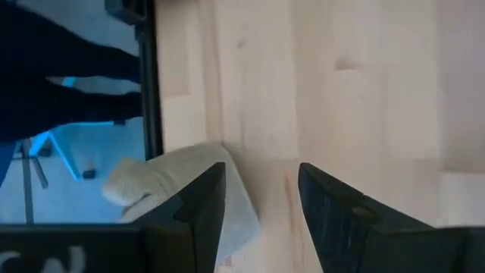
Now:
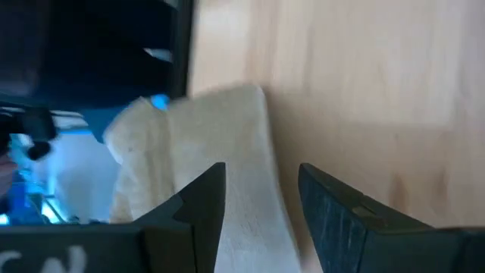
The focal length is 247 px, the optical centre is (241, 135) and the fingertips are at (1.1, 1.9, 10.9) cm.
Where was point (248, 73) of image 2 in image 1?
[208, 136]
